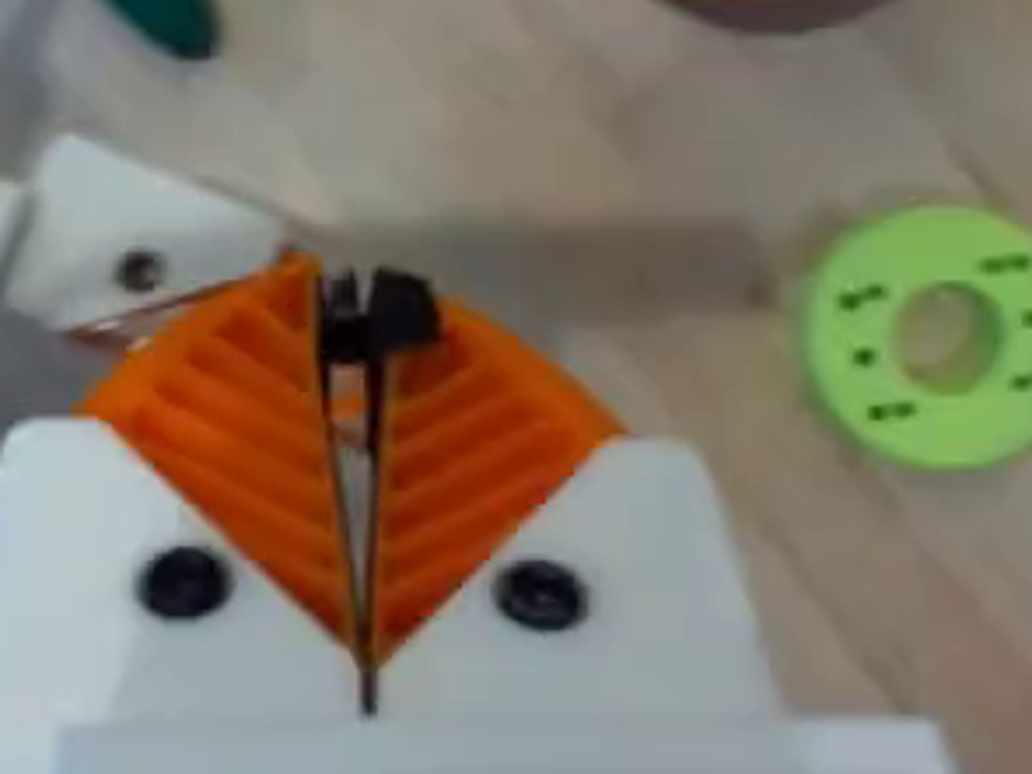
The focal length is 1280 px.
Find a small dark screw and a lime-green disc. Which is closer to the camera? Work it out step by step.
Small dark screw: pixel (536, 586), depth ~ 14.2 cm
Lime-green disc: pixel (932, 422), depth ~ 42.3 cm
Depths: 14.2 < 42.3
Answer: small dark screw
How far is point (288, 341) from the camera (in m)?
0.18
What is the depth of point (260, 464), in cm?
16.5
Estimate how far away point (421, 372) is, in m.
0.17
